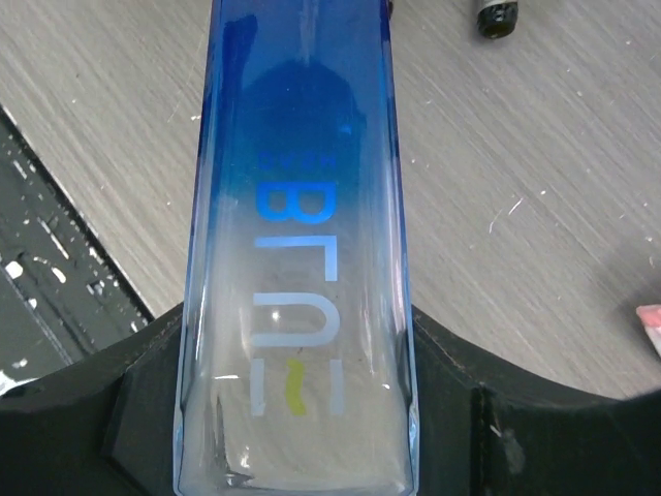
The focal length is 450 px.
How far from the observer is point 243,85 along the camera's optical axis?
137 millimetres

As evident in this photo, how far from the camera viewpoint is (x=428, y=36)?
14.53 inches

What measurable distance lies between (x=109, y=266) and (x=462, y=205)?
0.882 feet

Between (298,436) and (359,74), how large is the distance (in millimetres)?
106

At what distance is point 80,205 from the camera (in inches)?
12.85

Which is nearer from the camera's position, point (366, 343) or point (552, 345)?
point (366, 343)

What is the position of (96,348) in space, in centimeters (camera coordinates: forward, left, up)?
(31.0, 16.8, -7.2)

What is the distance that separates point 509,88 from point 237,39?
0.29 metres

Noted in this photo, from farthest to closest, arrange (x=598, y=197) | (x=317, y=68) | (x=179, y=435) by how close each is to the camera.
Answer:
(x=598, y=197) → (x=317, y=68) → (x=179, y=435)

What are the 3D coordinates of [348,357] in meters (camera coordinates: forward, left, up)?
(0.110, -0.004, -0.027)

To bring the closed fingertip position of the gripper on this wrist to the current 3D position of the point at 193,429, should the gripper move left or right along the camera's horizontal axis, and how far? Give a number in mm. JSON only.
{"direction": "left", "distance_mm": 21}

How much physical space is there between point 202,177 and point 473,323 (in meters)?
0.26

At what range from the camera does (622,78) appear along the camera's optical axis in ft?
1.23

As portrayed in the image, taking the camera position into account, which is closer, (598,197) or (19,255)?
(19,255)

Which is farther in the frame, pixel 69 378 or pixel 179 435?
pixel 179 435

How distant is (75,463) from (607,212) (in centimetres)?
38.9

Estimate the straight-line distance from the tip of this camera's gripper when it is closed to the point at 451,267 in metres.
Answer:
0.21

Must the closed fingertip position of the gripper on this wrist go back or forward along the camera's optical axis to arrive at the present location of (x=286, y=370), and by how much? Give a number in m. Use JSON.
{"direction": "back", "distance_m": 0.041}

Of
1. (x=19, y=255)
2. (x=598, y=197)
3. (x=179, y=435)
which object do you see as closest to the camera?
(x=179, y=435)

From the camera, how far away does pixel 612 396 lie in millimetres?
330

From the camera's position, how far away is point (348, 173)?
128 mm

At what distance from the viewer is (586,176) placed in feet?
1.18

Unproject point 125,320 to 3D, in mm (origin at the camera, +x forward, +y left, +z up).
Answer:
(315, 149, -53)

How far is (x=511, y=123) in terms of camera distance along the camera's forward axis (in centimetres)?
36.1

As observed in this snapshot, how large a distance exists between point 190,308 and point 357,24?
0.11 meters

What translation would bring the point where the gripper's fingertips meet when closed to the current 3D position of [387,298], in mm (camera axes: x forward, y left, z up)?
(-31, -26, 7)

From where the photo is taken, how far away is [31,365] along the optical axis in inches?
11.90
